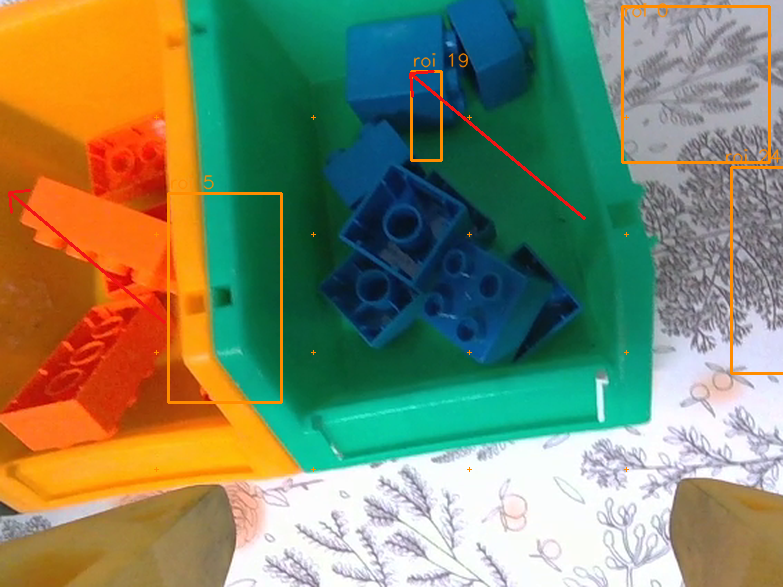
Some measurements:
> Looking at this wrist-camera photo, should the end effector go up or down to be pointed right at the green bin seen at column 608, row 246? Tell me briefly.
In the picture, up.
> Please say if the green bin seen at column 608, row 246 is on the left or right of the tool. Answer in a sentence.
I'd say right.
